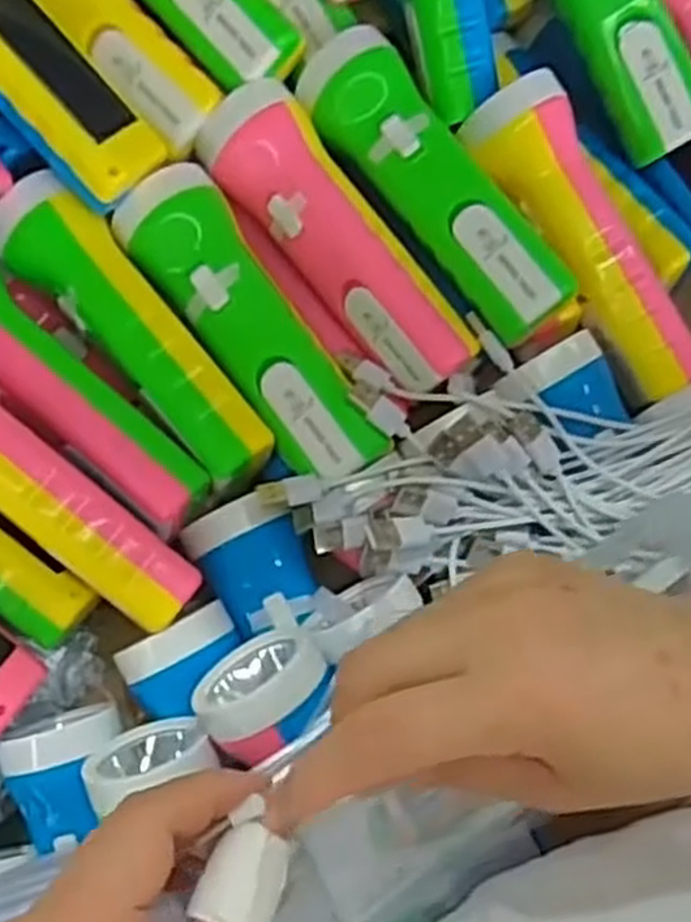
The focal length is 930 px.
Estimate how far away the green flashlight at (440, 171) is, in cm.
44.0
